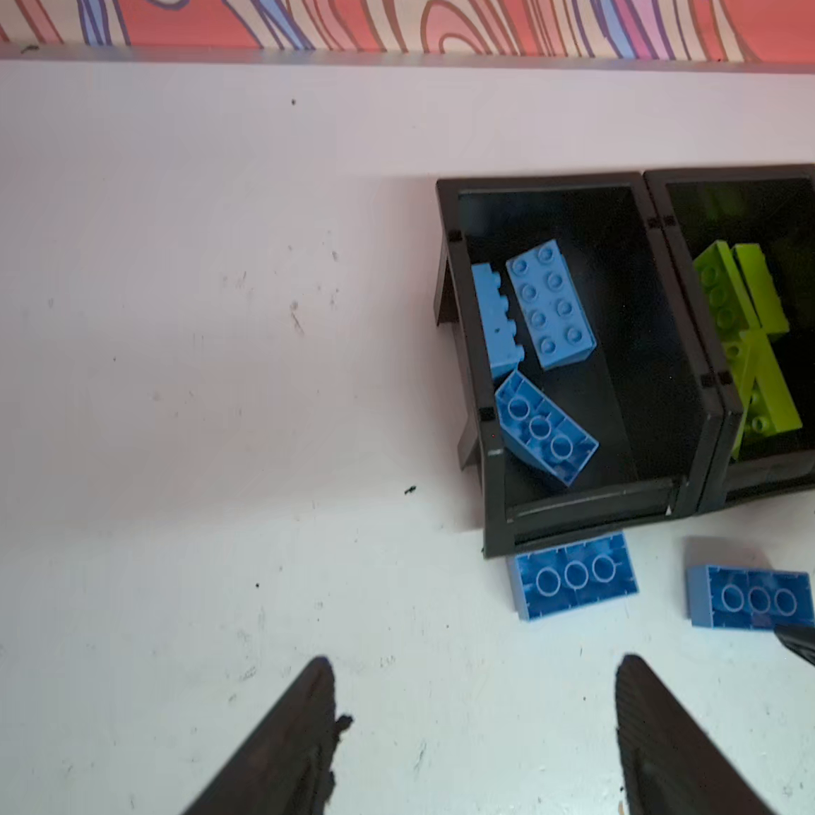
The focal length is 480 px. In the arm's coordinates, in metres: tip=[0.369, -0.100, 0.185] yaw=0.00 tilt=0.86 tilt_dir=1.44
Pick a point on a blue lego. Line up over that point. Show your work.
Blue lego: pixel (544, 436)
Spot straight below the gripper: (421, 649)
Gap right in the image ≈ 0.065 m
Gap up in the image ≈ 0.104 m
Image right, in the arm's axes = (cos(yaw), sin(yaw)) = (cos(0.00), sin(0.00)) = (1.000, 0.000)
Image up, in the arm's axes = (-sin(yaw), cos(yaw)) = (0.000, 1.000)
Move = gap right × image right + gap up × image up = 0.065 × (1.000, 0.000) + 0.104 × (0.000, 1.000) = (0.065, 0.104) m
New position = tip + move = (0.369, -0.100) + (0.065, 0.104) = (0.434, 0.004) m
Length of the move = √(0.065² + 0.104²) = 0.123 m
Lined up before the move (within 0.02 m)? 0.123 ≥ 0.02, so no
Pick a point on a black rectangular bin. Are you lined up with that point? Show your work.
Black rectangular bin: pixel (643, 398)
Spot straight below the gripper: (421, 649)
Gap right in the image ≈ 0.123 m
Gap up in the image ≈ 0.125 m
Image right, in the arm's axes = (cos(yaw), sin(yaw)) = (cos(0.00), sin(0.00)) = (1.000, 0.000)
Image up, in the arm's axes = (-sin(yaw), cos(yaw)) = (0.000, 1.000)
Move = gap right × image right + gap up × image up = 0.123 × (1.000, 0.000) + 0.125 × (0.000, 1.000) = (0.123, 0.125) m
New position = tip + move = (0.369, -0.100) + (0.123, 0.125) = (0.492, 0.025) m
Length of the move = √(0.123² + 0.125²) = 0.175 m
Lined up (within 0.02 m)? 0.175 ≥ 0.02, so no
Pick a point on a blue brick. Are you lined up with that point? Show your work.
Blue brick: pixel (539, 275)
Spot straight below the gripper: (421, 649)
Gap right in the image ≈ 0.060 m
Gap up in the image ≈ 0.190 m
Image right, in the arm's axes = (cos(yaw), sin(yaw)) = (cos(0.00), sin(0.00)) = (1.000, 0.000)
Image up, in the arm's axes = (-sin(yaw), cos(yaw)) = (0.000, 1.000)
Move = gap right × image right + gap up × image up = 0.060 × (1.000, 0.000) + 0.190 × (0.000, 1.000) = (0.060, 0.190) m
New position = tip + move = (0.369, -0.100) + (0.060, 0.190) = (0.429, 0.090) m
Length of the move = √(0.060² + 0.190²) = 0.199 m
Lined up (within 0.02 m)? 0.199 ≥ 0.02, so no
